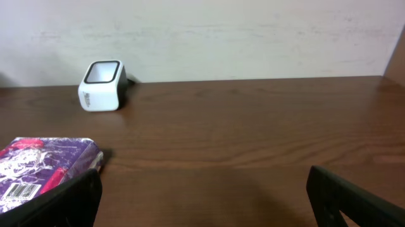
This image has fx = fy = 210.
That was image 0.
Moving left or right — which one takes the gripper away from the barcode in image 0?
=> Right
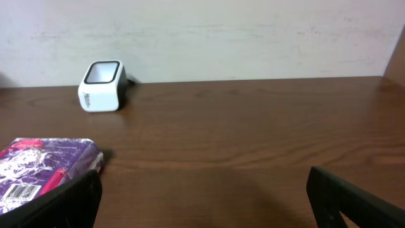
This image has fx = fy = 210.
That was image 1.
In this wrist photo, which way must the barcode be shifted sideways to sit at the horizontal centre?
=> Right
